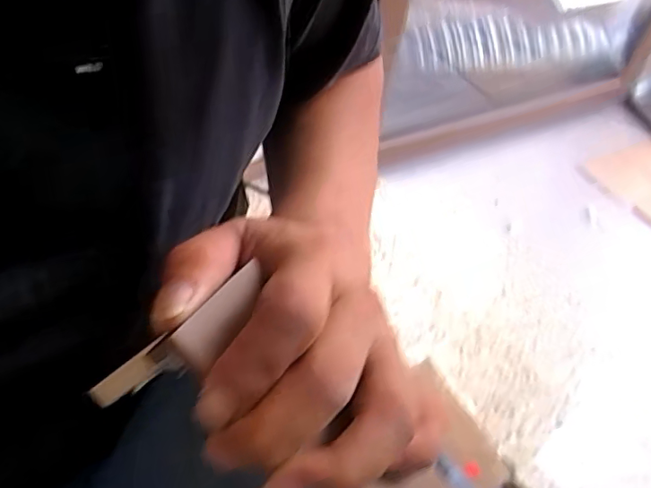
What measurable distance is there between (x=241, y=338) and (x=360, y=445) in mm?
52

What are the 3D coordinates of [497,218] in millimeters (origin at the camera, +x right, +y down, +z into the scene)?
(327, -50, 1099)

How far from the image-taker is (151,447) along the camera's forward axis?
0.300 m

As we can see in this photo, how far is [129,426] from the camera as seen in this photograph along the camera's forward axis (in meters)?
0.325

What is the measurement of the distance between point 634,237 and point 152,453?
1.080 meters

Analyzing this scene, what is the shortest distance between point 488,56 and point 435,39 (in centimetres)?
12.4

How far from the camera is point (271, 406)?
17.9 centimetres

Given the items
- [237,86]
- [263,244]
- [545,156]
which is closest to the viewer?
[263,244]

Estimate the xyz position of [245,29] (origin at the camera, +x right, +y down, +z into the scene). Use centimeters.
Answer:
(-3.6, -9.6, 25.3)

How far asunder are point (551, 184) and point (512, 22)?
1.241 ft

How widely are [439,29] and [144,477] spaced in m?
1.188

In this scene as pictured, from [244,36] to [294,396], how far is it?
163 millimetres

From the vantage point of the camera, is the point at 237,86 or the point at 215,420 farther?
the point at 237,86

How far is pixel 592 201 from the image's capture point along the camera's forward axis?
3.928 ft

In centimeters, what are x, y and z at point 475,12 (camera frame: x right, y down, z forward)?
(34.2, -53.1, 131.3)

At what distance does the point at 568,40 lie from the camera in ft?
4.230

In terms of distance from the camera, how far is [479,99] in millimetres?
1260

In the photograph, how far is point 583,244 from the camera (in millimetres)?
1118

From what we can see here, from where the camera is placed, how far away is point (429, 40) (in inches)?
50.05

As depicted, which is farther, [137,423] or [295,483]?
[137,423]

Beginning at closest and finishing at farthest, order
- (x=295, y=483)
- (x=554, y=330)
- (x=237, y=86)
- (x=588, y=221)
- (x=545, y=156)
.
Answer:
1. (x=295, y=483)
2. (x=237, y=86)
3. (x=554, y=330)
4. (x=588, y=221)
5. (x=545, y=156)

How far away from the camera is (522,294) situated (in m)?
0.930

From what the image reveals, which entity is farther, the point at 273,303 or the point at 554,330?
the point at 554,330
